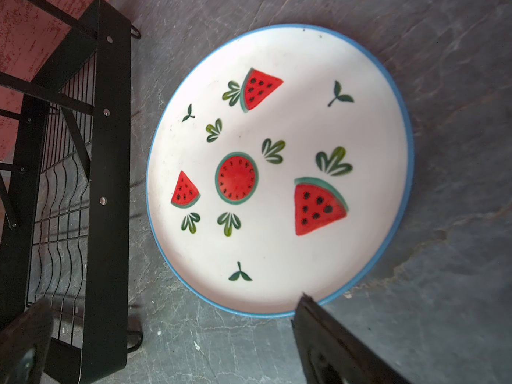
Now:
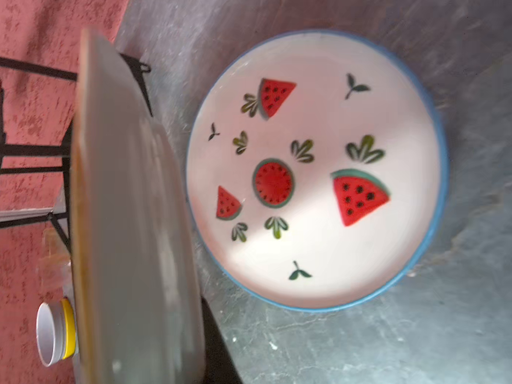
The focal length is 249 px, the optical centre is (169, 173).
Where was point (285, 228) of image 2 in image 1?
[238, 227]
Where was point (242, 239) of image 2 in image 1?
[192, 230]
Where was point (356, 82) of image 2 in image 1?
[341, 92]
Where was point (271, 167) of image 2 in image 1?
[238, 161]
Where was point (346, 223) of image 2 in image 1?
[299, 232]
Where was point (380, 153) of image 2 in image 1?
[348, 168]
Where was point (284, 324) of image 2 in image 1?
[212, 326]
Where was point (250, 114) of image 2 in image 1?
[230, 103]
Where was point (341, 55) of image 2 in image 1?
[334, 60]
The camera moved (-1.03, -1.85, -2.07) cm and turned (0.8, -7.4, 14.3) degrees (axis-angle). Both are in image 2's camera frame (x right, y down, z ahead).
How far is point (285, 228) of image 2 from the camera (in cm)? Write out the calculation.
In image 1: (238, 227)
Lens distortion: small
Corrected for the turn = (238, 227) rotated by (-0.8, 7.4, -14.3) degrees = (287, 210)
Shift in y = 210 − 228 = -18 px
Pixels from centre = 210 − 173 = 37 px
Depth = (focal length × move down − pixels from centre × move ahead) ÷ shift = (249 × (-1.85) − 37 × (-2.07)) ÷ (-18) = (-460.65 − (-76.59)) ÷ (-18) = -384.06 ÷ (-18) = 21.3 cm
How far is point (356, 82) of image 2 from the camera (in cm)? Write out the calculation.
In image 1: (341, 92)
Lens distortion: small, but non-square pixels can throw off triangulation
Depth ≈ 16.8 cm
